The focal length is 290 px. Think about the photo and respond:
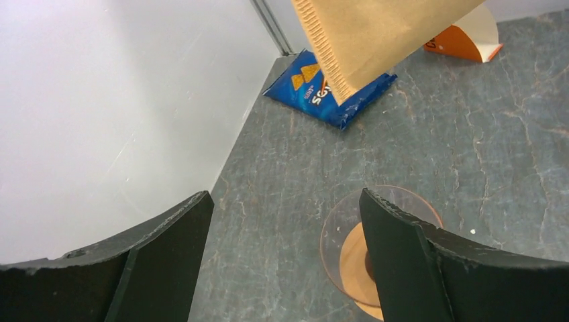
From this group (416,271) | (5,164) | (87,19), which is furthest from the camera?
(87,19)

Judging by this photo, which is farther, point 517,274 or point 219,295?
point 219,295

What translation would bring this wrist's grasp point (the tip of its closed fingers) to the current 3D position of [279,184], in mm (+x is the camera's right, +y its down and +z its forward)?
(-19, 31, 487)

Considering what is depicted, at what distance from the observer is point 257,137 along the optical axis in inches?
29.45

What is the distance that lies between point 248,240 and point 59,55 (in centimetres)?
45.5

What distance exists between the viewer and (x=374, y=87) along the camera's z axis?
2.017 ft

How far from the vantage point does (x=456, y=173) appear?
1.567 ft

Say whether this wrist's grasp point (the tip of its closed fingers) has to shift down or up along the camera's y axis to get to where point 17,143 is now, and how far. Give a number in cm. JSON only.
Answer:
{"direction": "up", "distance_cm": 4.5}

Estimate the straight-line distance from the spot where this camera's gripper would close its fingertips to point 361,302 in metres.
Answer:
0.224

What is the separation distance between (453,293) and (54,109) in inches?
22.59

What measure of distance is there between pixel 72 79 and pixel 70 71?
0.013 metres

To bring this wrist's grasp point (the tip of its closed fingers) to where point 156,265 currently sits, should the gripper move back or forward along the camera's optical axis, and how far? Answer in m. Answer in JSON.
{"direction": "back", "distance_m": 0.063}

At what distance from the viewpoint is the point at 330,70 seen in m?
0.137

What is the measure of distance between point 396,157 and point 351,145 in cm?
9.7

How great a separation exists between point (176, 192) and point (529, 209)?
0.639 meters

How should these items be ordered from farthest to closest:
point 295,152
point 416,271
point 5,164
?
1. point 295,152
2. point 5,164
3. point 416,271

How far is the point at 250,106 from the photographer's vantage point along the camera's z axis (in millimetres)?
832

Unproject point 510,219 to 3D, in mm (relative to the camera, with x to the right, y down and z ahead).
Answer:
(317, 82, 410)

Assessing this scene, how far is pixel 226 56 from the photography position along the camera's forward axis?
74.3 cm

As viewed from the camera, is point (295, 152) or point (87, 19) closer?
point (87, 19)

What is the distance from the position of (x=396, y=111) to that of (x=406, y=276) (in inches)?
21.83

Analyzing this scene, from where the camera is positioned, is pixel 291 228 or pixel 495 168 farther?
pixel 291 228

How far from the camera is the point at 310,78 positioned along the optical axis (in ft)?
2.334

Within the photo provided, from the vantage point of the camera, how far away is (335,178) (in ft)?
1.897

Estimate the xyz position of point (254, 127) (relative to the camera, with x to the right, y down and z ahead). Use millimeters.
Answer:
(-93, -93, 780)

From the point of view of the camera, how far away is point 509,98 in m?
0.503

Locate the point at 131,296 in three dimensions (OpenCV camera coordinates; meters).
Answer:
(-0.040, 0.034, 0.073)
